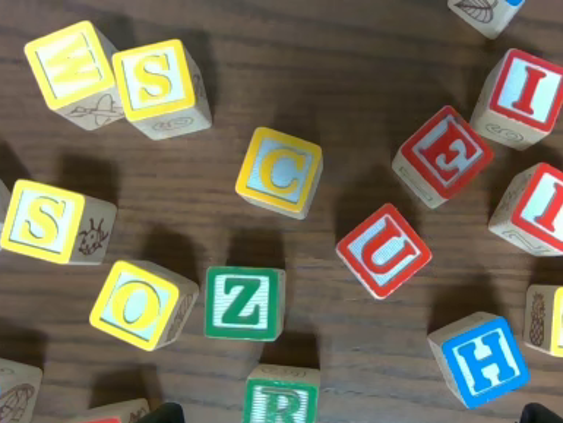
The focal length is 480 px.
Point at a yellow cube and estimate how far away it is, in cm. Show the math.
Location: (282, 163)
Edges: (244, 161), (316, 185)
Span in the image = √((316 − 244)² + (185 − 161)²) = 76 px
True span ≈ 3.1 cm
Depth = focal length × true span ÷ span in the image = 480 × 3.1 ÷ 76 = 19.6 cm
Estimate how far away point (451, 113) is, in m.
0.200
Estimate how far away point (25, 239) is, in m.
0.194
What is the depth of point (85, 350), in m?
0.223
